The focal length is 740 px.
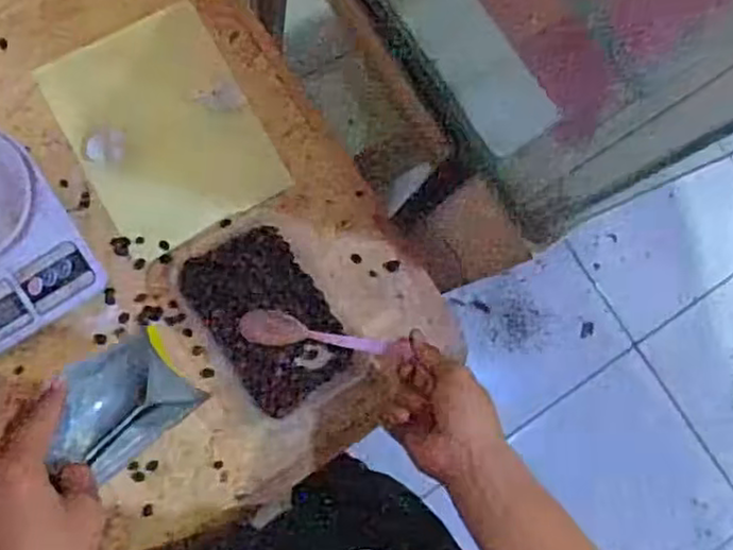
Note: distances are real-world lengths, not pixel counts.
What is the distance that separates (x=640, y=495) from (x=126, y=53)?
1316 millimetres

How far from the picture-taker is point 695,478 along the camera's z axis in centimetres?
150.4

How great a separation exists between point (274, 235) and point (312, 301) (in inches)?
2.71

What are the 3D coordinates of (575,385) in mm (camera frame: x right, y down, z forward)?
(416, 222, 1520)

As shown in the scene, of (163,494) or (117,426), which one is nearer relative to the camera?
(117,426)

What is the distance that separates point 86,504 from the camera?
42.9 centimetres

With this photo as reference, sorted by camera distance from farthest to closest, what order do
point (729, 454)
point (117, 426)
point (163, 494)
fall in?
point (729, 454), point (163, 494), point (117, 426)

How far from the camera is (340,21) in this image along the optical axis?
2.359 ft

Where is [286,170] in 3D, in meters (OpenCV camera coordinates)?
(-0.076, -0.098, 0.689)

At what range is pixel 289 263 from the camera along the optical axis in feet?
2.179

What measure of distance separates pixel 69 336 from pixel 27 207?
119mm

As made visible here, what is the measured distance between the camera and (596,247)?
4.890 feet

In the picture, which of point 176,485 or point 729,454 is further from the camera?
point 729,454

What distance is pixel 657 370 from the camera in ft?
4.954

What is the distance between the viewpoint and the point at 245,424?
64.6cm

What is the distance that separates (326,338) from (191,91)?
0.260 m

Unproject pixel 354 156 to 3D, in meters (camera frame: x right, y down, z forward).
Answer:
(-0.013, -0.114, 0.713)

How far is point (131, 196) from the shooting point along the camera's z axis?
0.664 metres

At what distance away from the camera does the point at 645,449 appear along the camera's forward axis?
5.000 feet

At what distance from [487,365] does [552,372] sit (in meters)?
0.139

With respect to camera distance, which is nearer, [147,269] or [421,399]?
[421,399]

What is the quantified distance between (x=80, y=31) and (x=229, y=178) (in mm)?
207

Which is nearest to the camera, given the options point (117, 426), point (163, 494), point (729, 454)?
point (117, 426)
